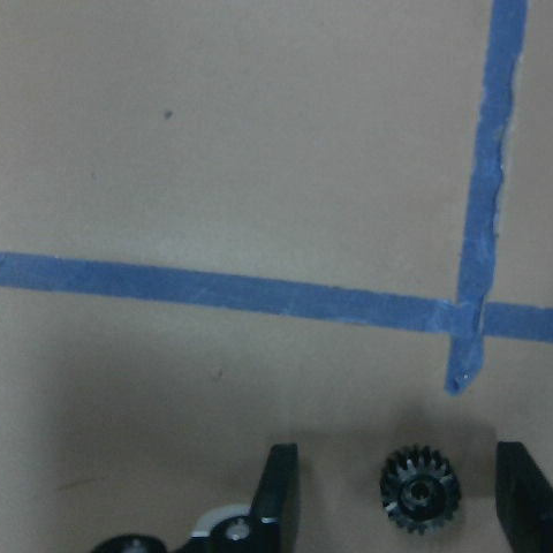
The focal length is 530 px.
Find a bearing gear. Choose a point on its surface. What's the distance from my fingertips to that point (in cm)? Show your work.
Where the fingertips would meet: pixel (395, 470), depth ≈ 16.0 cm
Bearing gear: pixel (418, 484), depth ≈ 15.1 cm
Ahead = object depth − fingertip depth = 15.1 − 16.0 = -0.9 cm
Right of the fingertips ≈ 0.6 cm
Down from the fingertips ≈ 0.1 cm
Distance = √(ahead² + right² + down²) = √((-0.9)² + 0.6² + 0.1²) = 1.1 cm
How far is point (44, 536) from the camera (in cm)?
16.0
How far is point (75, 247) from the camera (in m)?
0.16
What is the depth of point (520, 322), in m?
0.15
